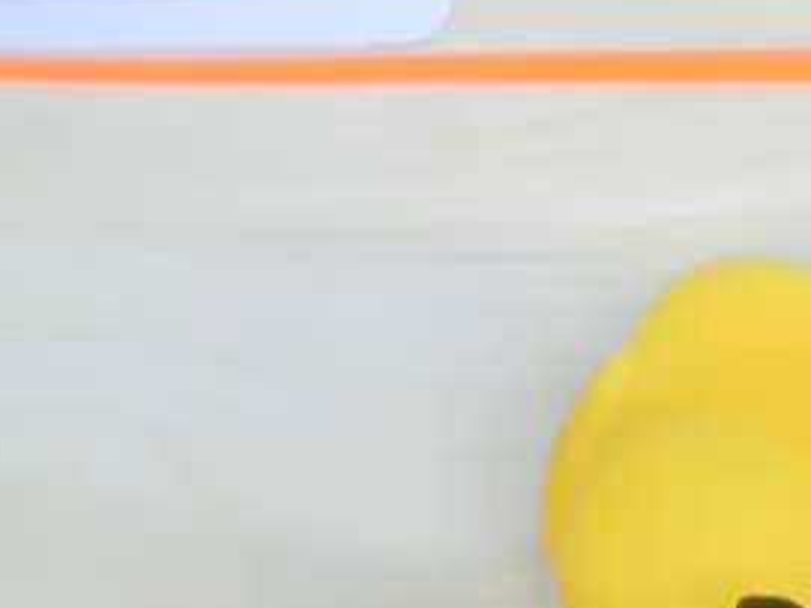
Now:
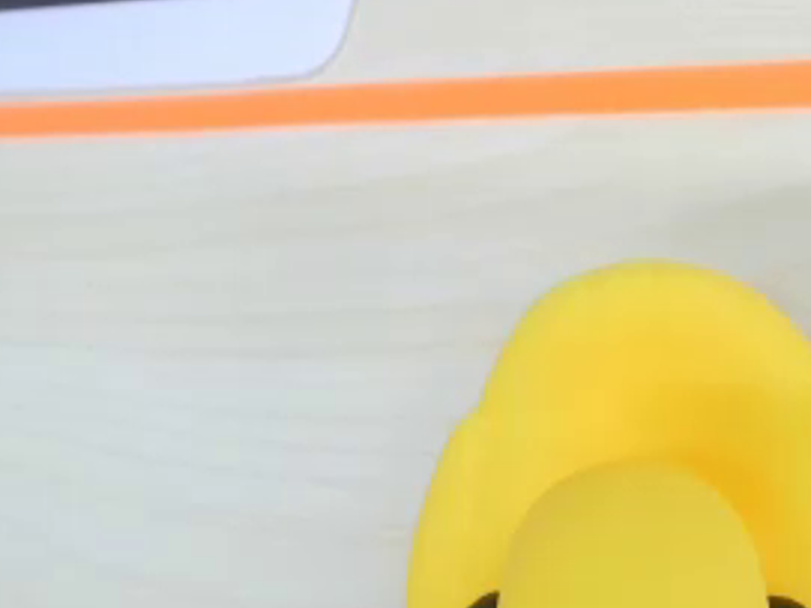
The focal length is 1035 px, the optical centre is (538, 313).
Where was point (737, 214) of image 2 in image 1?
[774, 160]
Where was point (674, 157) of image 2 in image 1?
[724, 116]
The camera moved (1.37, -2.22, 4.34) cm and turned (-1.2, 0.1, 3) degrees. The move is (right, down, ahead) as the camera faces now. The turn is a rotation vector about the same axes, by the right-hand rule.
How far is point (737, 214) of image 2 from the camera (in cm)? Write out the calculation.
Match in image 1: (774, 160)
Lens distortion: small
Corrected for the turn = (774, 160) rotated by (1.2, -0.1, -3) degrees = (764, 126)
Disparity in y = 126 − 214 = -88 px
Pixels from centre = 126 − 313 = -187 px
Depth = (focal length × move down − pixels from centre × move ahead) ÷ disparity = (1035 × (-2.22) − (-187) × 4.34) ÷ (-88) = (-2297.7 − (-811.58)) ÷ (-88) = -1486.12 ÷ (-88) = 16.9 cm
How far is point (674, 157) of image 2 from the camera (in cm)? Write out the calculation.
Match in image 1: (724, 116)
Lens distortion: small
Corrected for the turn = (724, 116) rotated by (1.2, -0.1, -3) degrees = (712, 84)
Disparity in y = 84 − 157 = -73 px
Pixels from centre = 84 − 313 = -229 px
Depth = (focal length × move down − pixels from centre × move ahead) ÷ disparity = (1035 × (-2.22) − (-229) × 4.34) ÷ (-73) = (-2297.7 − (-993.86)) ÷ (-73) = -1303.84 ÷ (-73) = 17.9 cm
